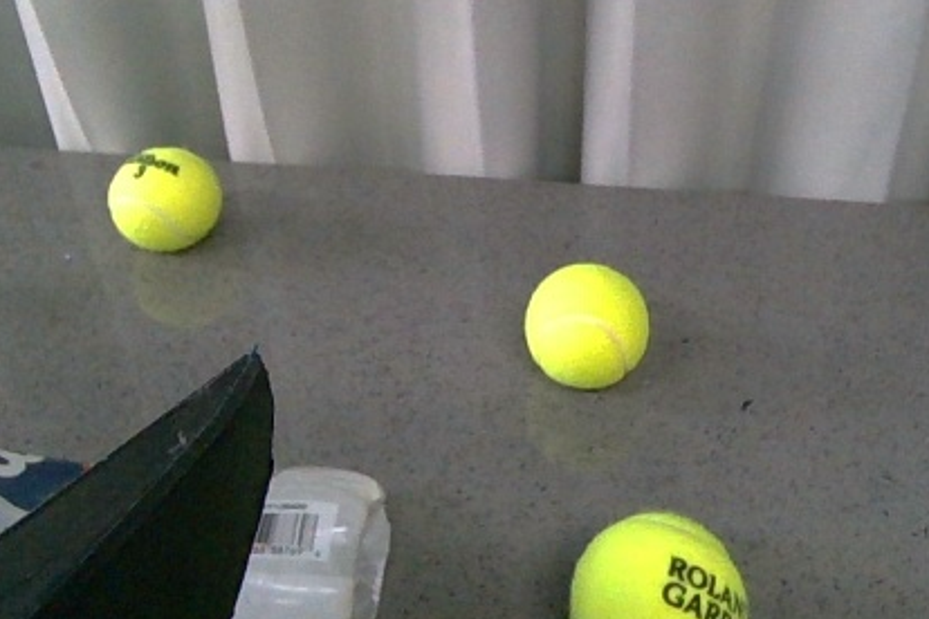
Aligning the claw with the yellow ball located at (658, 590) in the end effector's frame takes 0.028 meters right and 0.217 meters down.
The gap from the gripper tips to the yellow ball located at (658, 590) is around 0.253 meters.
